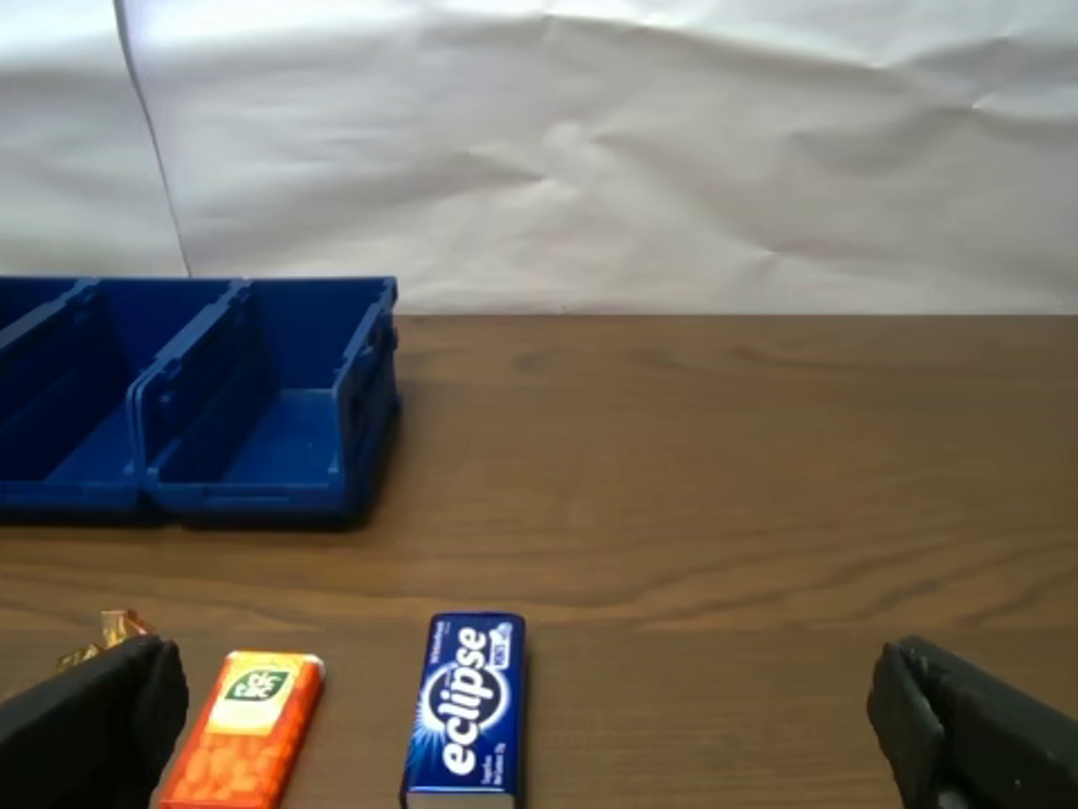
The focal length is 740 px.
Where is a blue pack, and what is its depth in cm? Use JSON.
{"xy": [463, 708], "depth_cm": 25.8}
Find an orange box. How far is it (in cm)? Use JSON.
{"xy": [245, 724], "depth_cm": 26.4}
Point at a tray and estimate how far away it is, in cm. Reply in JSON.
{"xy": [272, 428], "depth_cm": 45.9}
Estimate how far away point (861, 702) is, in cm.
29.0
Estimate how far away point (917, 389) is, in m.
0.509
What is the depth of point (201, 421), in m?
0.389
